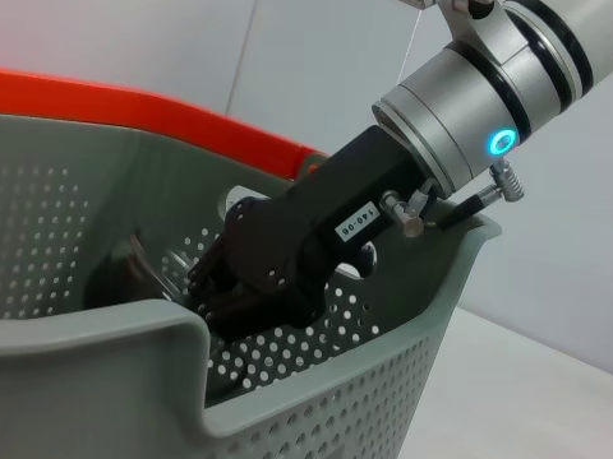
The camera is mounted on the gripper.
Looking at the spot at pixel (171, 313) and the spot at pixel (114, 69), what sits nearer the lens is the spot at pixel (171, 313).
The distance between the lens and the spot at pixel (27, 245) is 46.1cm.
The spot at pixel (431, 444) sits 58.7cm from the camera.
